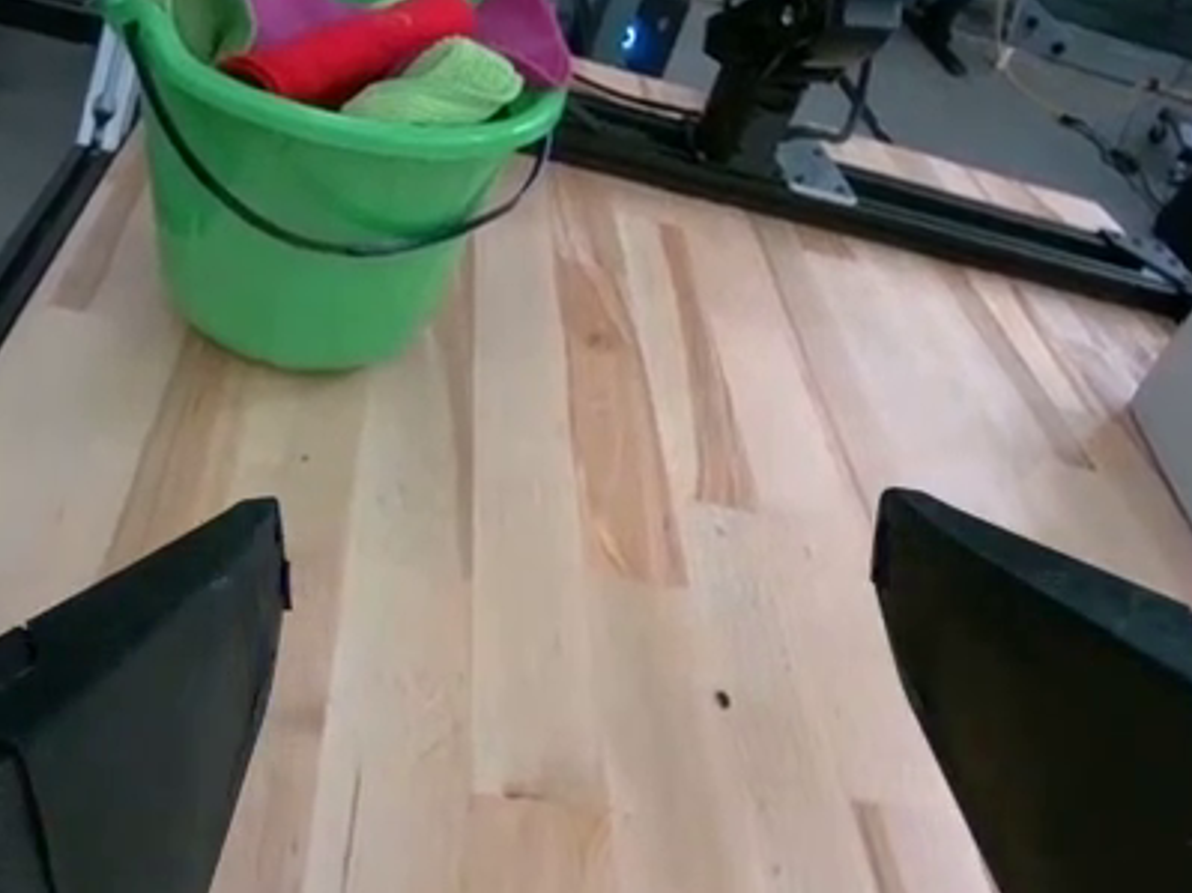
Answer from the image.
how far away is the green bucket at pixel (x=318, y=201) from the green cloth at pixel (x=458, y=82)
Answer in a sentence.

I'd say 6.1 centimeters.

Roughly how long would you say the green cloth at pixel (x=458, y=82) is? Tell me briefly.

Roughly 4.9 centimeters.

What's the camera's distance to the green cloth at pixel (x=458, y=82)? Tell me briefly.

Around 32.0 centimeters.

